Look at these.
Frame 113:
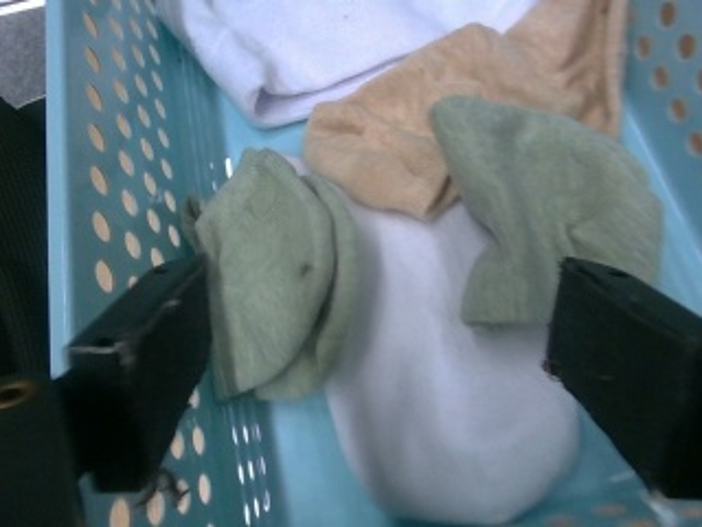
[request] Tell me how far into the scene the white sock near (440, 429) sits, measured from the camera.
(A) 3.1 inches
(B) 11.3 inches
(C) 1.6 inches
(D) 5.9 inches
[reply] D
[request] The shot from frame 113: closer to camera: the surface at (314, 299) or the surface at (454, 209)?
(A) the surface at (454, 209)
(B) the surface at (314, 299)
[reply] B
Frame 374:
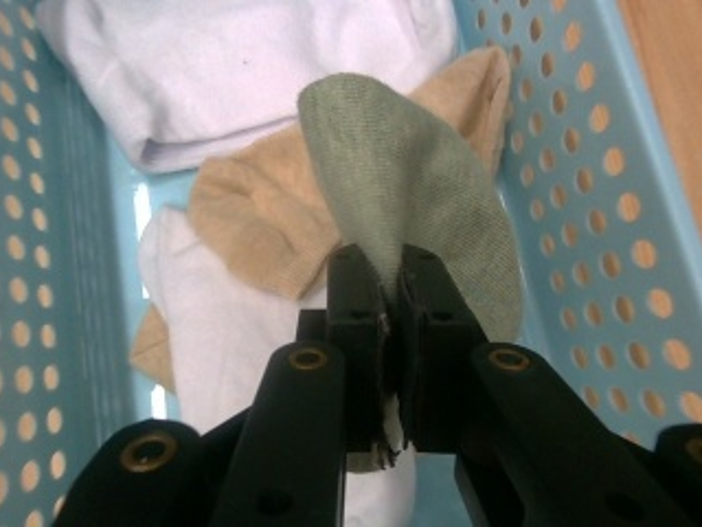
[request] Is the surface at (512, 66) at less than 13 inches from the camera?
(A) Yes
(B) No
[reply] A
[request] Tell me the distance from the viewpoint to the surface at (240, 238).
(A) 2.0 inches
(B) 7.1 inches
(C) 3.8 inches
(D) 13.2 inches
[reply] B
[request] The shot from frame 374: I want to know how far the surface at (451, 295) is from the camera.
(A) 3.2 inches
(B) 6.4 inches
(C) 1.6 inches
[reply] A
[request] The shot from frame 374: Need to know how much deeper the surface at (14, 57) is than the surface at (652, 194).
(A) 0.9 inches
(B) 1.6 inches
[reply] B
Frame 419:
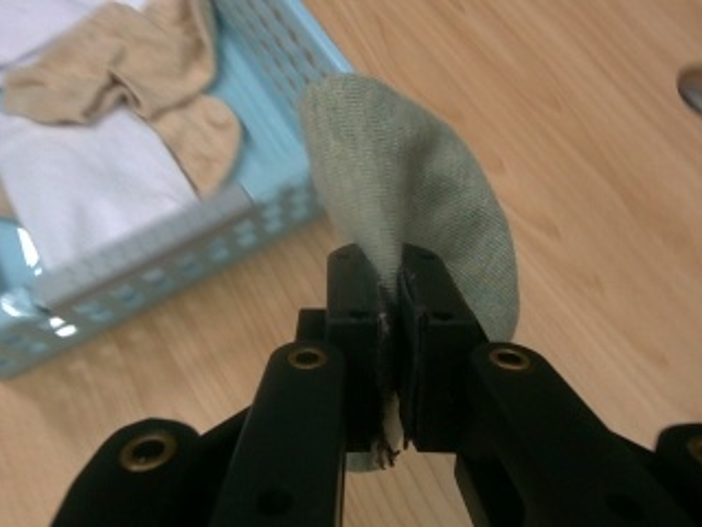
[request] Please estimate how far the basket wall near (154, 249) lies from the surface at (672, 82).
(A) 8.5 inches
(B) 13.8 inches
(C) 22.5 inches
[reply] B
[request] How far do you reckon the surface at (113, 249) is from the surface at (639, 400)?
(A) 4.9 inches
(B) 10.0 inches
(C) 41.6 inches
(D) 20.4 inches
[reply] B
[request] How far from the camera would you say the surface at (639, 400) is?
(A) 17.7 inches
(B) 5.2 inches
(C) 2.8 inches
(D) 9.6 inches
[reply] D
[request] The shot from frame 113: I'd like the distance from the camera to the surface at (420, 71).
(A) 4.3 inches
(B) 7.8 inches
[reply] B
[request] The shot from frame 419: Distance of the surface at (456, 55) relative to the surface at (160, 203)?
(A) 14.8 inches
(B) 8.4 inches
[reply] B
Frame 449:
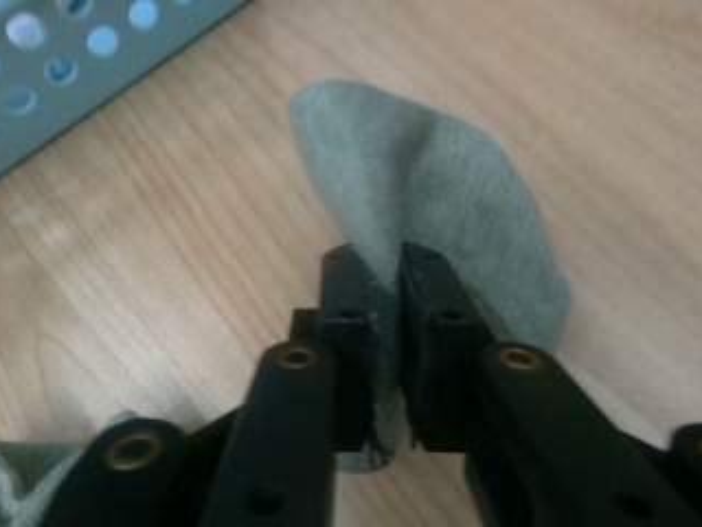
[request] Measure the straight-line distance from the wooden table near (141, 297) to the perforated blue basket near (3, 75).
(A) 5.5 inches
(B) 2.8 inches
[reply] B
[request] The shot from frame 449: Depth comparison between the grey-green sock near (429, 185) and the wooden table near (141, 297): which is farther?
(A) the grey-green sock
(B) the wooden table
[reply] B
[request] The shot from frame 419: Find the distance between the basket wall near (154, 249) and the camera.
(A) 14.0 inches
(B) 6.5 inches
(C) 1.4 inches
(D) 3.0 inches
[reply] B
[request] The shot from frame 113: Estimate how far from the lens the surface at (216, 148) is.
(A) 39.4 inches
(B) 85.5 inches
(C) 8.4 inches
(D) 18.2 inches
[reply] C
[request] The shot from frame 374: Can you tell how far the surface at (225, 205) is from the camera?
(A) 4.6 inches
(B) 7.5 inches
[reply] B
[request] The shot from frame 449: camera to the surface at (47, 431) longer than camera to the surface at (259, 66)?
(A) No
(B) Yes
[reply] A
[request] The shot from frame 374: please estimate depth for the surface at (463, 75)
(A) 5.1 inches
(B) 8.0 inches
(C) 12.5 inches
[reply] B
